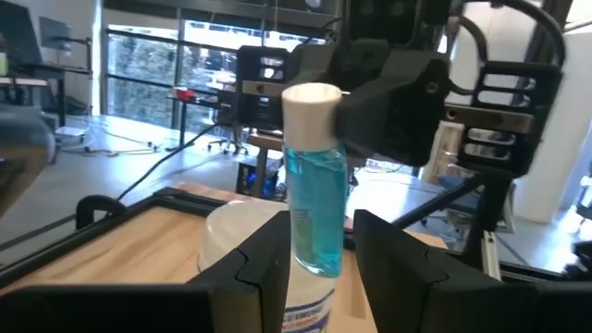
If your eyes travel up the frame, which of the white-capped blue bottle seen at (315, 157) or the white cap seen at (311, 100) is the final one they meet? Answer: The white cap.
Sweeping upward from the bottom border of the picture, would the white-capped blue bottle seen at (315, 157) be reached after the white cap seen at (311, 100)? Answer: No.
